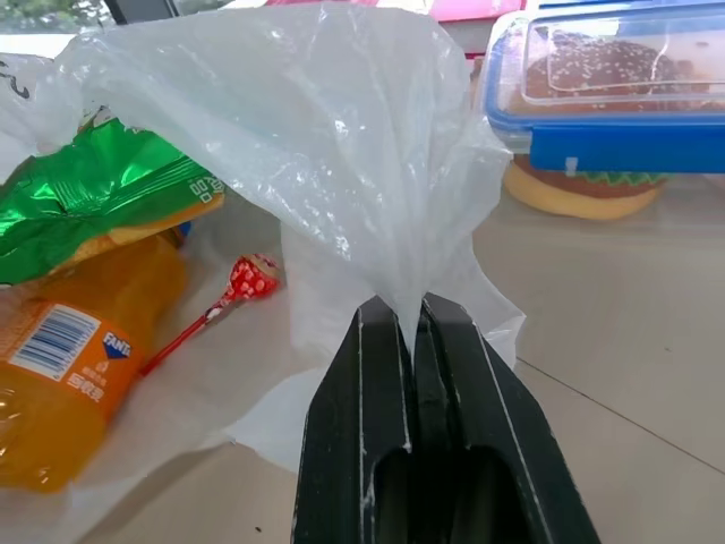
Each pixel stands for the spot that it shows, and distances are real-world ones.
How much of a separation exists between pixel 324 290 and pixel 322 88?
0.158 ft

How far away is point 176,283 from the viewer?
249 mm

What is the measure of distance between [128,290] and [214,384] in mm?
62

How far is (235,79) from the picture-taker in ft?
0.347

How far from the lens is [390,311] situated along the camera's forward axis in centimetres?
7.5

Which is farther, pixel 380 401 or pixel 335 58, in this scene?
pixel 335 58

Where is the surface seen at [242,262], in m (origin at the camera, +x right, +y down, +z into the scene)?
(-0.062, -0.005, 0.242)

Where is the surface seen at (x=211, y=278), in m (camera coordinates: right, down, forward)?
(-0.086, 0.003, 0.263)

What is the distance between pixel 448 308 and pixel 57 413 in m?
0.181

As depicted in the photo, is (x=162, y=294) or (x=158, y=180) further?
(x=162, y=294)

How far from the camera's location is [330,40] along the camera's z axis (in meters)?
0.108

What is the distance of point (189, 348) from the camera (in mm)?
233

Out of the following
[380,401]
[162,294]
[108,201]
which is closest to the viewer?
[380,401]

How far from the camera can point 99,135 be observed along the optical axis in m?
0.177

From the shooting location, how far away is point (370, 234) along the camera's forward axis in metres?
0.083

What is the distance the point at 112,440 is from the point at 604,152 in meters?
0.254

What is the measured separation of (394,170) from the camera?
8.7cm

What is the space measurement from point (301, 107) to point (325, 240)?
3.4cm

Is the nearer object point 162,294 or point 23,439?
point 23,439

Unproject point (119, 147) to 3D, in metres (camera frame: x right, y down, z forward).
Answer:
(-0.095, -0.049, 0.175)

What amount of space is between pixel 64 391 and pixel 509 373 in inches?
7.40

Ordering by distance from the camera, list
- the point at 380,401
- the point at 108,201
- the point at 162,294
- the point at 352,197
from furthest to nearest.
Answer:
the point at 162,294
the point at 108,201
the point at 352,197
the point at 380,401

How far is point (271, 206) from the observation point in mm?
91
